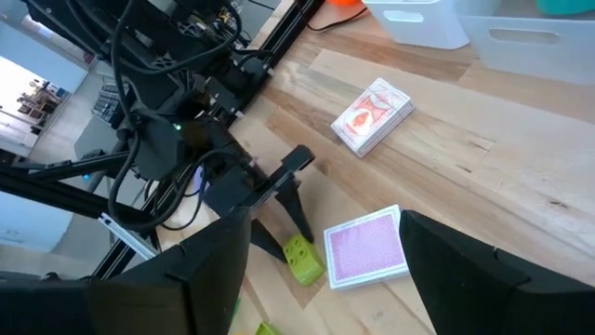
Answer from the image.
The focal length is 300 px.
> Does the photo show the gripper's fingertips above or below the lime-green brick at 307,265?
above
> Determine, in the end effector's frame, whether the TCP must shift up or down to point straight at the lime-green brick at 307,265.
down
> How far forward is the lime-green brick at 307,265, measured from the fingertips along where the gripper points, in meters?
0.191
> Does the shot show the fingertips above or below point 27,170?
below
